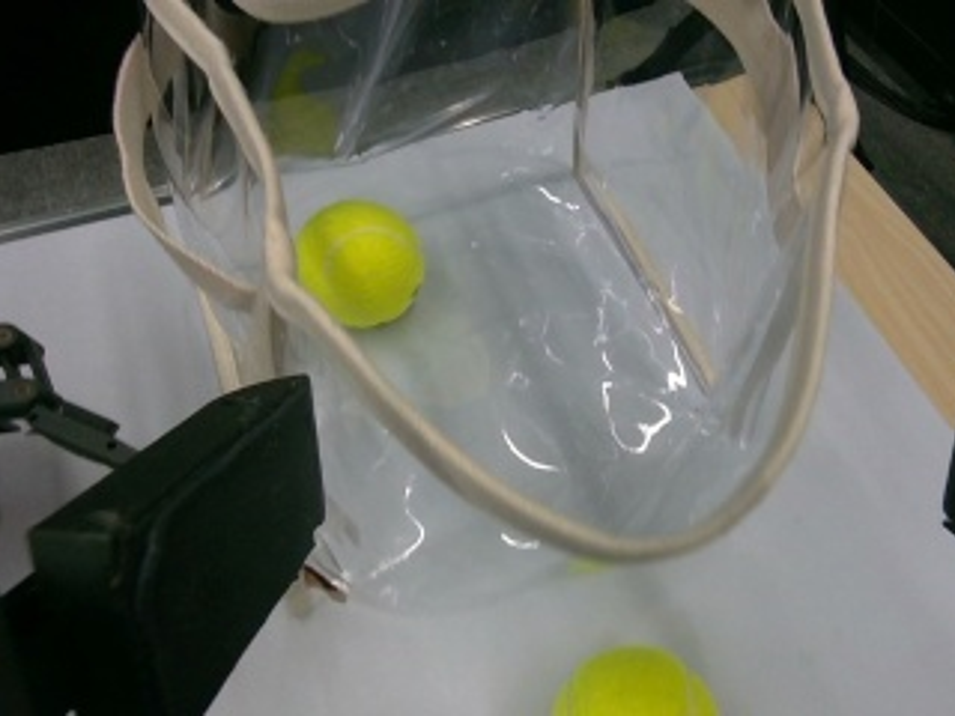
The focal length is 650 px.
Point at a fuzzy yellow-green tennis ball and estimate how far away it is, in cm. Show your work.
Position in the image: (362, 261)
Edges: (318, 216), (407, 305)
Apparent span = sqrt((407 - 318)^2 + (305 - 216)^2) = 126 px
True span ≈ 6.3 cm
Depth = focal length * true span / apparent span = 650 * 6.3 / 126 = 32.5 cm
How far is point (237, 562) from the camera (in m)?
0.064
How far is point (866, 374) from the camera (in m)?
0.374
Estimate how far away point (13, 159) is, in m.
1.250
